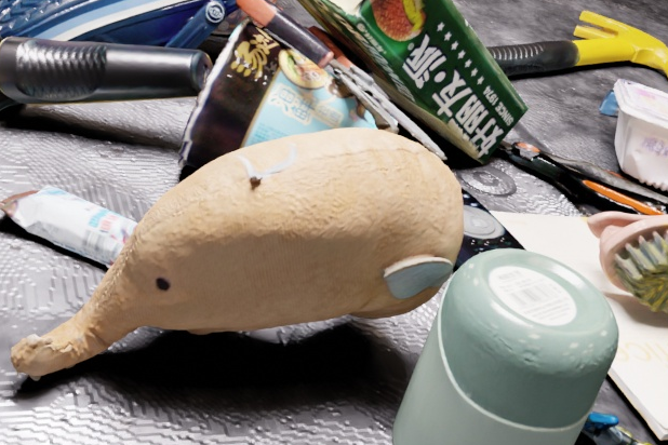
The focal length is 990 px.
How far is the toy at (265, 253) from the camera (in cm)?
48.0
